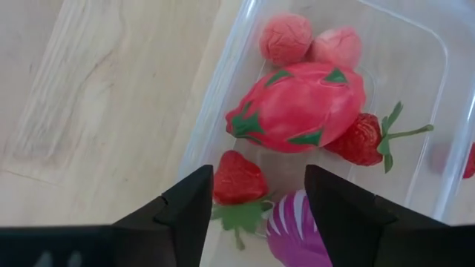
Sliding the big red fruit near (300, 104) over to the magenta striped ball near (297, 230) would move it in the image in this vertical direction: down.
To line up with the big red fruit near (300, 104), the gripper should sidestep right.
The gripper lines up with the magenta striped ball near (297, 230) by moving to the right.
